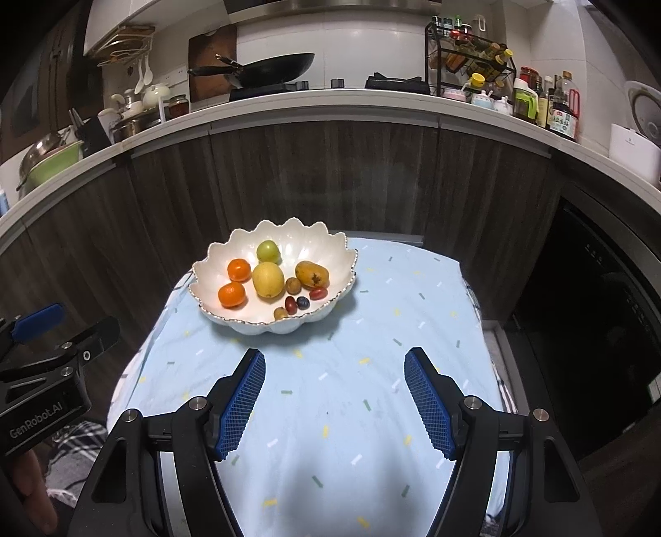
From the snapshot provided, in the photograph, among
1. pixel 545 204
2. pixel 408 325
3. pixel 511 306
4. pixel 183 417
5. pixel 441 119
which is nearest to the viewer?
pixel 183 417

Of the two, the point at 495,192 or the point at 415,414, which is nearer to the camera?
the point at 415,414

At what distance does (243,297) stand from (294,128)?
0.422m

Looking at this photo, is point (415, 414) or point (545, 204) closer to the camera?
point (415, 414)

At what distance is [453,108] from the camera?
0.425m

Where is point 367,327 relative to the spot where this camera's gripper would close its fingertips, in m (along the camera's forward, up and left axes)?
(0.252, -0.028, -0.050)

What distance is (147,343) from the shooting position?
0.334m

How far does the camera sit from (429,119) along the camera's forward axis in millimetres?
473

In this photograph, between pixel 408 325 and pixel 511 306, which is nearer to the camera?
pixel 408 325

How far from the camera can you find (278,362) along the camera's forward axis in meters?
0.336

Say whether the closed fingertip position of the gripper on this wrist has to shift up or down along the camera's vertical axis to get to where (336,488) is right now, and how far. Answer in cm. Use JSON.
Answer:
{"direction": "down", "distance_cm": 17.6}

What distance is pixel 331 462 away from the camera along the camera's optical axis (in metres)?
0.229

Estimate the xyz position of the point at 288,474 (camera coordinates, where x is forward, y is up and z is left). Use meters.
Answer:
(0.216, -0.204, 0.049)

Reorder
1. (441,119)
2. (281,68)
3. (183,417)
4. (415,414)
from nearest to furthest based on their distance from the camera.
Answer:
(183,417) < (415,414) < (441,119) < (281,68)

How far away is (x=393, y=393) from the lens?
294mm

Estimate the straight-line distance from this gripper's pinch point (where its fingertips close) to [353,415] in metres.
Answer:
0.189

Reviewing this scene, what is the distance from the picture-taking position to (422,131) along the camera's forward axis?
49.6 cm

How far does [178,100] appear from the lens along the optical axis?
0.778 meters

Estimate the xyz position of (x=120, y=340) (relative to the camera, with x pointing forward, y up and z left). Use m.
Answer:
(0.648, -0.197, 0.754)

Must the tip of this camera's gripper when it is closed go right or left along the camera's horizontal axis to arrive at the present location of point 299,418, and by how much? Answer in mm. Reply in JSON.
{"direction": "left", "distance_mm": 43}

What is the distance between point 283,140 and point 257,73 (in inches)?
13.07

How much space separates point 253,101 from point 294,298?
47.3 cm

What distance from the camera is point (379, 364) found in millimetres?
331

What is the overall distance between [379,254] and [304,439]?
1.276 feet

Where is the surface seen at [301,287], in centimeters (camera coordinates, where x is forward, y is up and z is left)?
(43.6, -0.4, 5.6)

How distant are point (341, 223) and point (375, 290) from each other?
30.9 cm

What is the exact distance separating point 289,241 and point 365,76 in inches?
35.13
